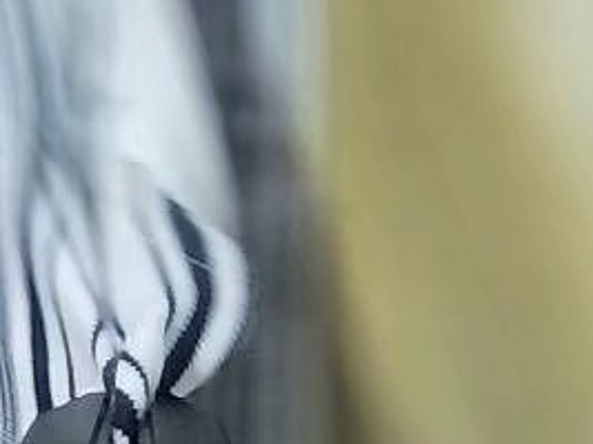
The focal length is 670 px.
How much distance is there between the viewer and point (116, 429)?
7.5 centimetres

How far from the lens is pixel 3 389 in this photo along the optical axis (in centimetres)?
13.3

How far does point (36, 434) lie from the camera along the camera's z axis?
72 mm

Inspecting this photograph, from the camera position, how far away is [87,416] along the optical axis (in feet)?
0.253
